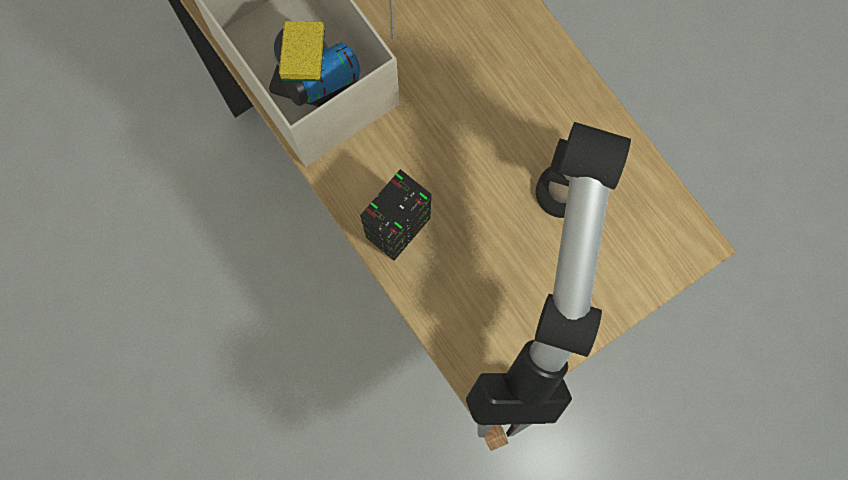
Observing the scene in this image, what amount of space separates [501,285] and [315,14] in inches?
23.26

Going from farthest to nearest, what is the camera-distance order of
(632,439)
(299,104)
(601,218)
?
(632,439), (299,104), (601,218)

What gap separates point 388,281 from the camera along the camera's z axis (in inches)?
70.26

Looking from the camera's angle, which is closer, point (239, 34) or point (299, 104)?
point (299, 104)

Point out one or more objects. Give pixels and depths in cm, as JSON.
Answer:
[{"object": "sponge", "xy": [302, 51], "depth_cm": 167.2}, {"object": "box", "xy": [397, 214], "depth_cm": 162.5}]

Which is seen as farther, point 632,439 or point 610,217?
point 632,439

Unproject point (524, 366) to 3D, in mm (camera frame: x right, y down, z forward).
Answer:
(142, 178, 1473)

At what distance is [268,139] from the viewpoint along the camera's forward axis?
9.110ft

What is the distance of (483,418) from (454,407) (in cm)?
114.7

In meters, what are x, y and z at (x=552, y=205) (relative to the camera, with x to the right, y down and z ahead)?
(0.219, -0.059, 1.775)

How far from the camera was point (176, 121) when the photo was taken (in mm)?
2786

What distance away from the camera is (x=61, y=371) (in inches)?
104.54

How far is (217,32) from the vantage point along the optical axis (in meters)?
1.713

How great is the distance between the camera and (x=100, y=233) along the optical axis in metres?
2.726

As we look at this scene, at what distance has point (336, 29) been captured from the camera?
1871mm

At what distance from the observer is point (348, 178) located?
1820mm

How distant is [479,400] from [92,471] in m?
1.471

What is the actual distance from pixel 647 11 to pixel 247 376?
145.0 centimetres
